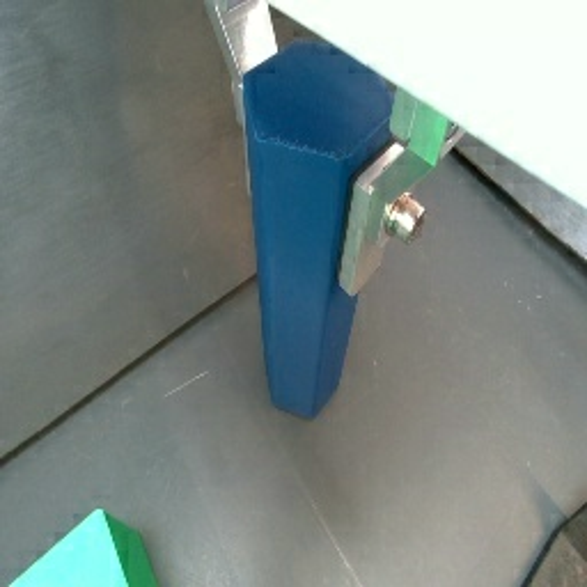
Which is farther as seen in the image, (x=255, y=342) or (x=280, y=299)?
(x=255, y=342)

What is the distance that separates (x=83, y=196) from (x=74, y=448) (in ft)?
0.370

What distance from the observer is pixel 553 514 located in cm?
20.4

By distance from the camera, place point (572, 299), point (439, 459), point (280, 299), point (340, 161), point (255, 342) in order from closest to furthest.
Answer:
point (340, 161), point (280, 299), point (439, 459), point (255, 342), point (572, 299)

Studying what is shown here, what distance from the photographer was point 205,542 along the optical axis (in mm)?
194

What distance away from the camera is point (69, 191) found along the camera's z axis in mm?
204

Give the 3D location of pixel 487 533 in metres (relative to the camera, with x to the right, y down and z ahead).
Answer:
(0.113, 0.100, 0.199)

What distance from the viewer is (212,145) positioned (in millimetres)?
238

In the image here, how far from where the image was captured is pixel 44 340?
0.676 feet

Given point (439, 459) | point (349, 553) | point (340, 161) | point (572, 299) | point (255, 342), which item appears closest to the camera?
point (340, 161)

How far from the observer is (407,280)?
0.273 meters

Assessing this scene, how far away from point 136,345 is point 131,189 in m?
0.074

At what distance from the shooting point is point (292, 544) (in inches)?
7.68

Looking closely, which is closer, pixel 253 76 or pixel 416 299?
pixel 253 76

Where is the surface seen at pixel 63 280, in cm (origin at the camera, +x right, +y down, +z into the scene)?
(-13.0, -0.7, 20.7)

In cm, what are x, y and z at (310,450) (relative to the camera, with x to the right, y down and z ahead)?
(1.5, 7.0, 21.7)

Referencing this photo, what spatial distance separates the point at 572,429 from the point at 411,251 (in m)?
0.136

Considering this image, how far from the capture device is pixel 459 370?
0.794 ft

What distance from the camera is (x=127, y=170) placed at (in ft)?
0.711

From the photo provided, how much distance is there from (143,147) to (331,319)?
143 millimetres

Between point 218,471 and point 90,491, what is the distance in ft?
0.240

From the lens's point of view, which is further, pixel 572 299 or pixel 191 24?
pixel 572 299

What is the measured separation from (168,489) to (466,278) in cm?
23.8
